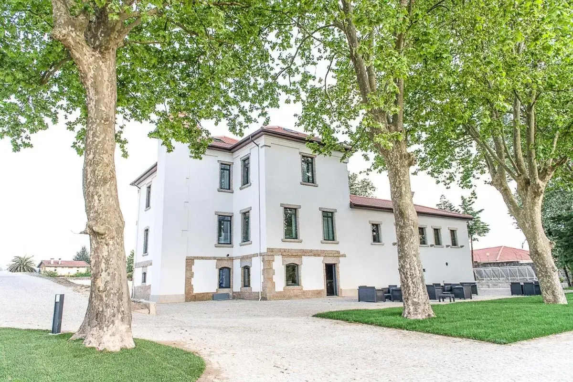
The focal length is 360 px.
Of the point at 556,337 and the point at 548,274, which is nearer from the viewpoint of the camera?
the point at 556,337

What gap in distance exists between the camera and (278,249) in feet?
67.0

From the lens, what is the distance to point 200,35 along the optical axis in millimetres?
9781

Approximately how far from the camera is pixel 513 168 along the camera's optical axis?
53.5 feet

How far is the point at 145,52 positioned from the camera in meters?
10.4

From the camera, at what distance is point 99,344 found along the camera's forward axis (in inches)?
246

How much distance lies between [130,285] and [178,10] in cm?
2761

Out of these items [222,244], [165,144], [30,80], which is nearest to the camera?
[30,80]

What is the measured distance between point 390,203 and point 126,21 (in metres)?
23.1

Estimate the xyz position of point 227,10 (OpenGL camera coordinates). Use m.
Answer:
(-1.78, 5.42, -10.88)

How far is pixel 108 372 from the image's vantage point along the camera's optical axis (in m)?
5.04

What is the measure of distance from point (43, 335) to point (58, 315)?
1.71 feet

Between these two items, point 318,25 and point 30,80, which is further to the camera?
point 318,25

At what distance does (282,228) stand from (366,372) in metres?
15.6

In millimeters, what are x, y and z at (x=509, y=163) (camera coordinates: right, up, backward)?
(11703, 1464, -19016)

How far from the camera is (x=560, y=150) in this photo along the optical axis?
13.9 meters

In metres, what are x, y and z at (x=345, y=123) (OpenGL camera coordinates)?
(2.73, 3.10, -16.77)

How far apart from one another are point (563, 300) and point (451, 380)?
1134 centimetres

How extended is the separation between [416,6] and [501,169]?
807cm

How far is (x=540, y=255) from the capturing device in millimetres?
13773

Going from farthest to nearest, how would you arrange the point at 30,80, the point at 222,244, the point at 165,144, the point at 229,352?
the point at 222,244
the point at 165,144
the point at 30,80
the point at 229,352

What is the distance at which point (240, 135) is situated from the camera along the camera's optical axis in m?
14.1

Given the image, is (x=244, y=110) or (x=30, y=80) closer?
(x=30, y=80)
